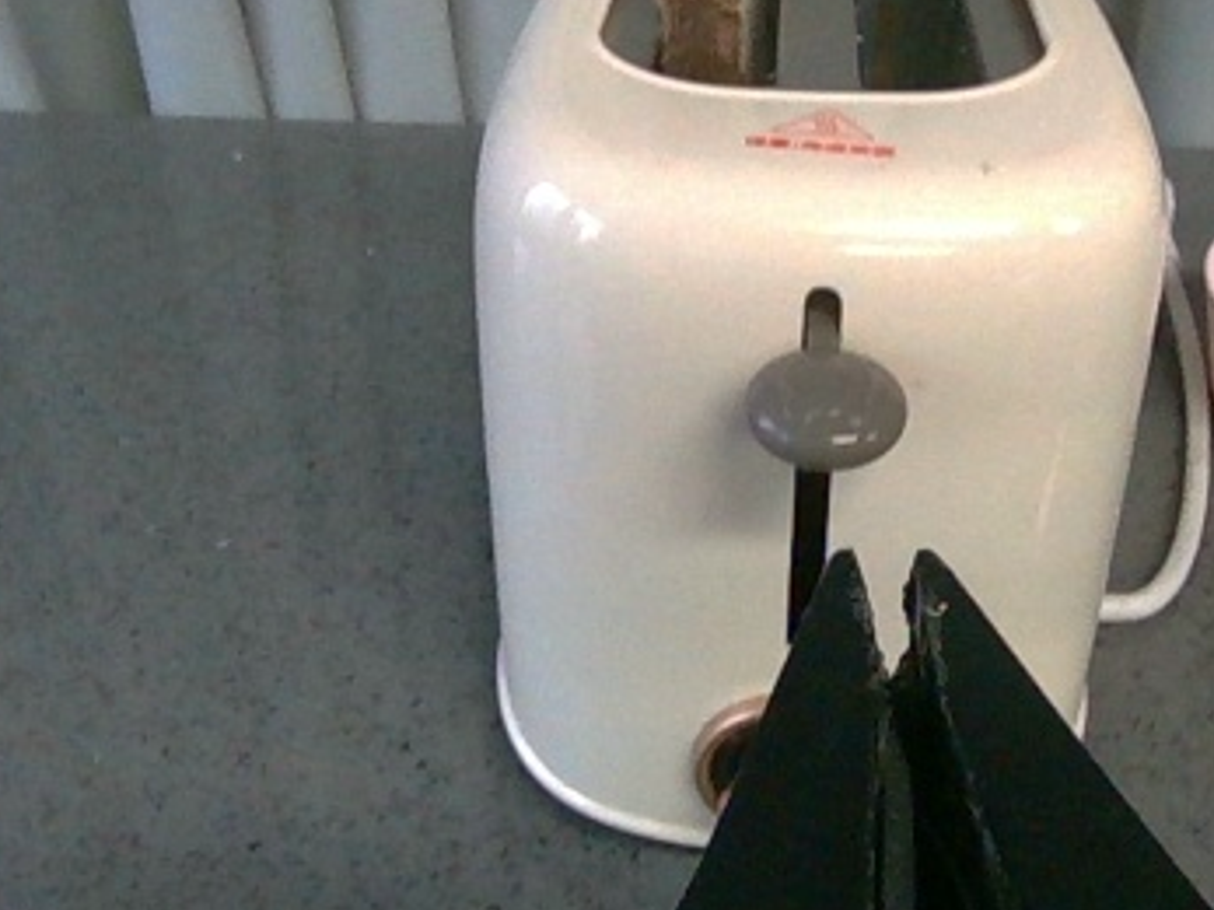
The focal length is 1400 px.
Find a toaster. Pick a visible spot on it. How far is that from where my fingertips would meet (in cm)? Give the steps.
Where the fingertips would meet: at (852, 574), depth ≈ 10.2 cm
Toaster: at (813, 309), depth ≈ 21.8 cm
Forward = object depth - fingertip depth = 21.8 - 10.2 = 11.6 cm
Right of the fingertips ≈ 0.4 cm
Down from the fingertips ≈ -1.7 cm
Total distance = √(forward² + right² + down²) = √(11.6² + 0.4² + (-1.7)²) = 11.7 cm
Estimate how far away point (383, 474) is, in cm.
41.1
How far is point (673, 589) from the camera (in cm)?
25.0
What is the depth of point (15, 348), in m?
0.468
